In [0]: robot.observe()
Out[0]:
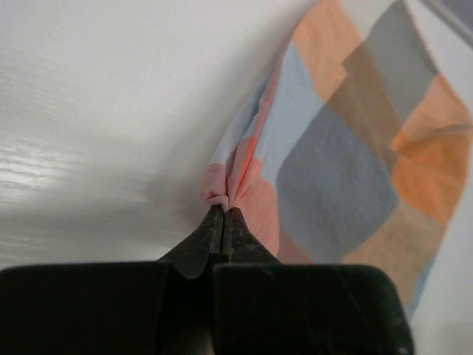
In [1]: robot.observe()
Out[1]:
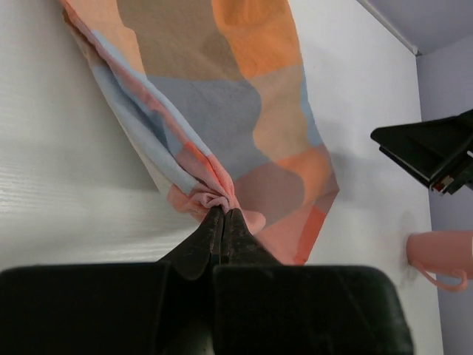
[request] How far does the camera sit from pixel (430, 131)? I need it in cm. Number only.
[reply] 28.3
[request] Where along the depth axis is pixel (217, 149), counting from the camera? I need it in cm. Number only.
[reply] 26.2
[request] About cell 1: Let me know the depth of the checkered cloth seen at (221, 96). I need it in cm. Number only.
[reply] 27.0
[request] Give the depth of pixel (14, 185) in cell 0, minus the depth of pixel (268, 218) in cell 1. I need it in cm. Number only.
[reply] -14.8
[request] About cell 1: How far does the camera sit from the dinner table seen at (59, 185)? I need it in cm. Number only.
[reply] 19.1
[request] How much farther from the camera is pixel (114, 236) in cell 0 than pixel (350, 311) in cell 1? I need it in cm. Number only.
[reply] 13.6
